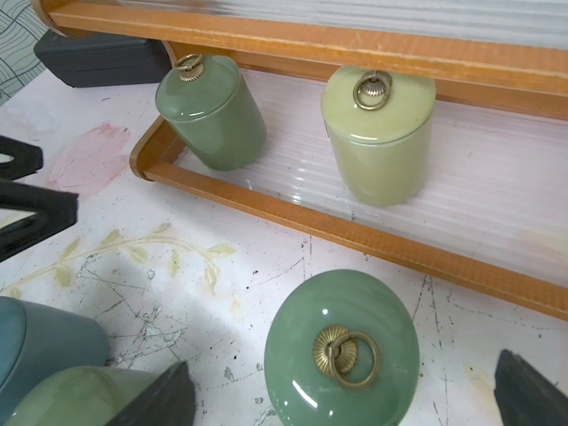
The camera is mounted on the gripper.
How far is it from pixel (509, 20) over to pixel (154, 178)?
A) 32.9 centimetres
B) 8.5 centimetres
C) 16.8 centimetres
A
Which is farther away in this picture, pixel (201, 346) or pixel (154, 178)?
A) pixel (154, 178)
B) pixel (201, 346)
A
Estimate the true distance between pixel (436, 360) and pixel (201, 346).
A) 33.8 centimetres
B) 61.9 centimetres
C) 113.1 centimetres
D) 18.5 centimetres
D
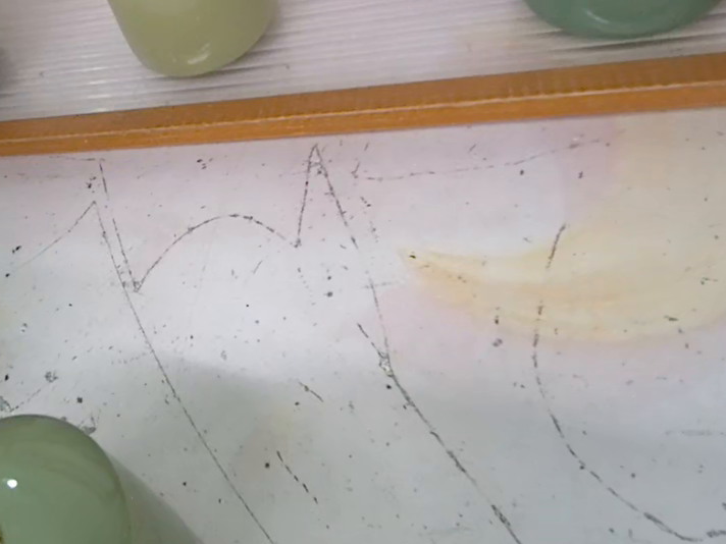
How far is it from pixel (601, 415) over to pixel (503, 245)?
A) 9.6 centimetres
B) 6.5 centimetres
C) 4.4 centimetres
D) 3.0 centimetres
B
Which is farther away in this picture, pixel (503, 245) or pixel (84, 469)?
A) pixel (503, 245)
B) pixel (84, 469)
A
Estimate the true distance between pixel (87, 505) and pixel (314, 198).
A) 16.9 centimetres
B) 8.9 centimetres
A
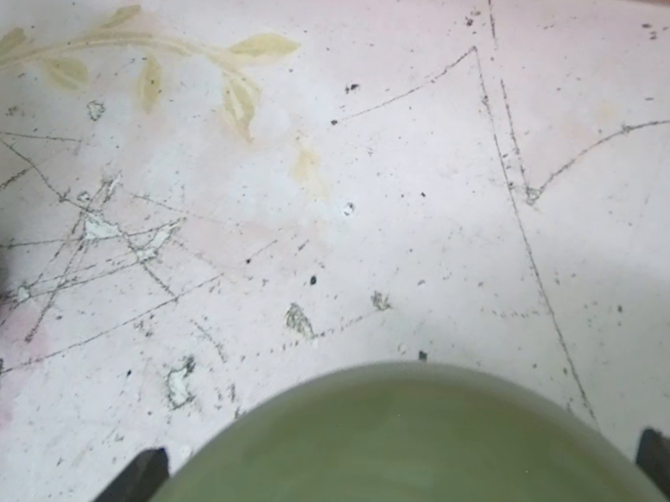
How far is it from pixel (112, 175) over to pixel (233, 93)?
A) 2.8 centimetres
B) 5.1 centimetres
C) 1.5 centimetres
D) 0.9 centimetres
B
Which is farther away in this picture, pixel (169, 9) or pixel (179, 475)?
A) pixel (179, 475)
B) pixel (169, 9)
B
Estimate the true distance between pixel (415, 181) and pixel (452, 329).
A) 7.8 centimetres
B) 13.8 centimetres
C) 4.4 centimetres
C
